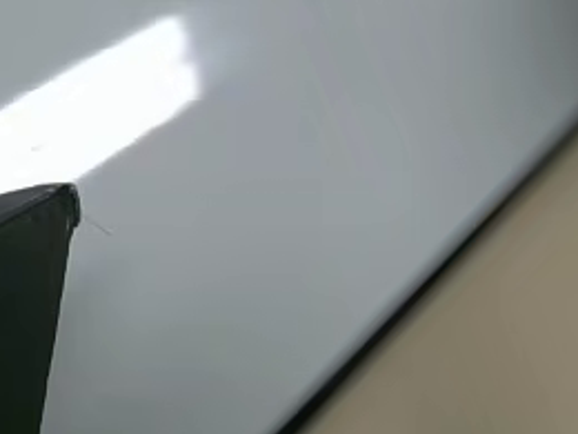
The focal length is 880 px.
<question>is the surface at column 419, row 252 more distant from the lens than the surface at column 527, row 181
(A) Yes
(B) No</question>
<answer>(B) No</answer>
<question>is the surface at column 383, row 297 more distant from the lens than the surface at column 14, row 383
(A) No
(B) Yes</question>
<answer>(B) Yes</answer>
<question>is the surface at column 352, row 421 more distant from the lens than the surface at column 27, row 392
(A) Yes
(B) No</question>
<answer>(A) Yes</answer>
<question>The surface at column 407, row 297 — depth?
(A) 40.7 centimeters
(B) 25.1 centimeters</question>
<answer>(B) 25.1 centimeters</answer>
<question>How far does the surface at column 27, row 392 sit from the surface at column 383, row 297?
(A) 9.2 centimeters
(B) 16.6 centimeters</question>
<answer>(B) 16.6 centimeters</answer>
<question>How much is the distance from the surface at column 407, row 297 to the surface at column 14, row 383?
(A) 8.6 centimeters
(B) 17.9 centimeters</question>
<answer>(B) 17.9 centimeters</answer>
